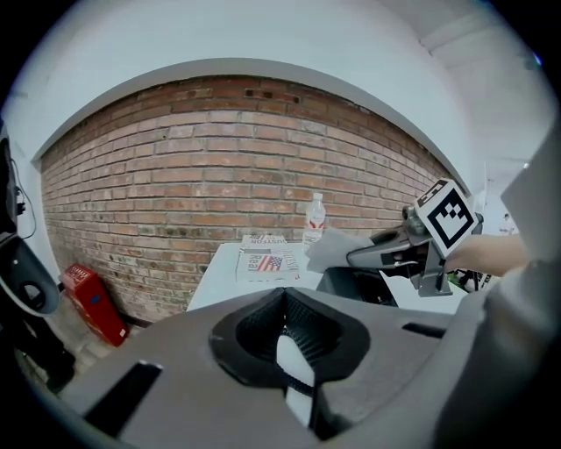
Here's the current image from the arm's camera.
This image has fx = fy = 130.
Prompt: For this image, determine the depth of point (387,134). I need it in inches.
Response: 21.6 inches.

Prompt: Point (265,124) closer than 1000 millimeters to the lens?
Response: Yes.

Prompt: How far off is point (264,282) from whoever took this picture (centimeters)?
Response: 32.2 centimeters.

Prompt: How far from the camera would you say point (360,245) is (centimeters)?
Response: 20.2 centimeters.

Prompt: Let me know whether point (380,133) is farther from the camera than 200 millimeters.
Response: Yes.

